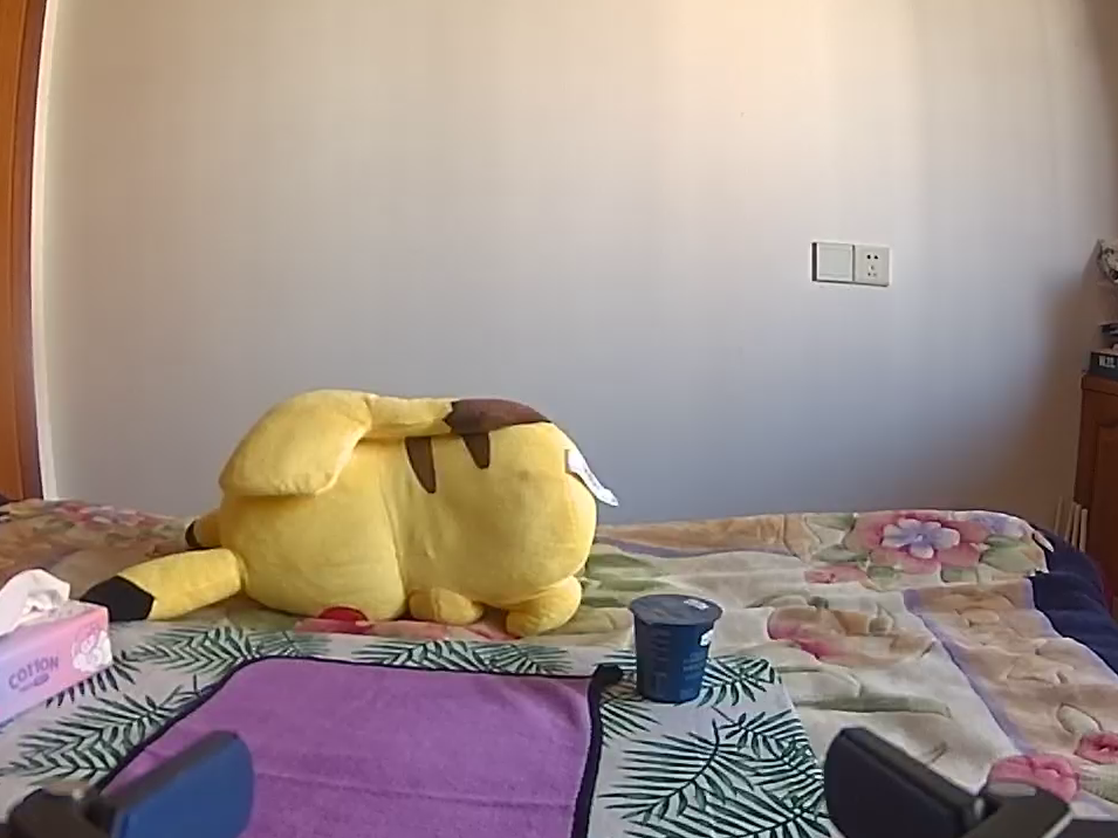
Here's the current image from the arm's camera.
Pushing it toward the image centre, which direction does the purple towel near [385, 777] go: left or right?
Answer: right
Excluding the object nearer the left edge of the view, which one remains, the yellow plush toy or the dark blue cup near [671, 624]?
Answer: the dark blue cup
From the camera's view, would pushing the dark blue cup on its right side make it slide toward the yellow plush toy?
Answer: yes
